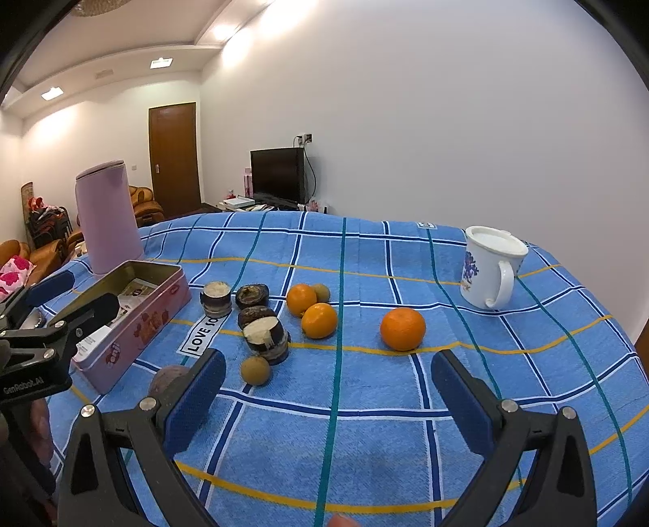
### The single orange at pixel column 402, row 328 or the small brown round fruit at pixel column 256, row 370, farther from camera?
single orange

